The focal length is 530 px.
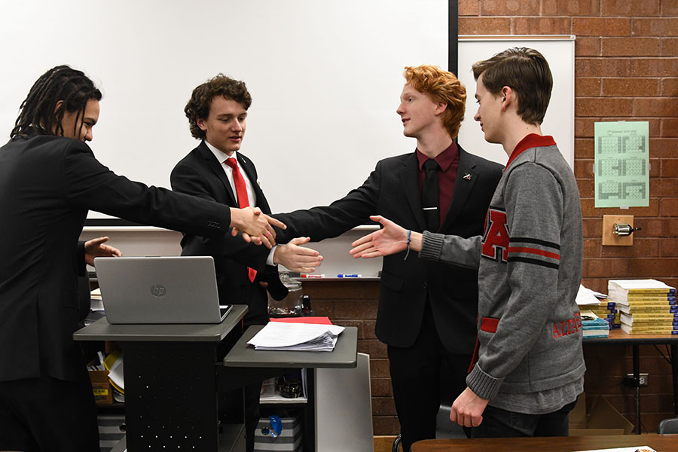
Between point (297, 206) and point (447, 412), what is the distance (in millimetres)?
1375

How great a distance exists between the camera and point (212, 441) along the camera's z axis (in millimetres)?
1410

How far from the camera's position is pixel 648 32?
9.36ft

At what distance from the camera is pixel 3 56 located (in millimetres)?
2898

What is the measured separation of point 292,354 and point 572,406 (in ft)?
2.36

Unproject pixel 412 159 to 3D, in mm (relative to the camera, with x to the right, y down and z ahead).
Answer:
(277, -252, 1995)

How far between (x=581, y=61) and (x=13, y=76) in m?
3.11

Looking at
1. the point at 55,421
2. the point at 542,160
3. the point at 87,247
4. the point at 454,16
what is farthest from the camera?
the point at 454,16

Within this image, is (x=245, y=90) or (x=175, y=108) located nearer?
(x=245, y=90)

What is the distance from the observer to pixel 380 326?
1910 mm

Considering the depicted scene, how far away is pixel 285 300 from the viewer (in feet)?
9.50

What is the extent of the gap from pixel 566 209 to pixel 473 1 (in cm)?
197

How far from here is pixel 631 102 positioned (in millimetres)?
2875

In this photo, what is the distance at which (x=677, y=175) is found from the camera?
2904 mm

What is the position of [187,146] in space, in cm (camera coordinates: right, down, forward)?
(-83, -44, 291)

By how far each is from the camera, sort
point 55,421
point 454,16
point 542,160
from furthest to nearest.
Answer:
point 454,16
point 55,421
point 542,160

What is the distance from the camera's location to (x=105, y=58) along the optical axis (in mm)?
2887

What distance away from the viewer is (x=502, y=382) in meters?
1.26

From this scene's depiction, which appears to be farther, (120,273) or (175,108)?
(175,108)

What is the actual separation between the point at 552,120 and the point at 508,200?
1826mm

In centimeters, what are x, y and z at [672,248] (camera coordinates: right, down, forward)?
(184, 12, 292)

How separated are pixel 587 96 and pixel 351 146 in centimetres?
131

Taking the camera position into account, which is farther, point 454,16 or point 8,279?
point 454,16
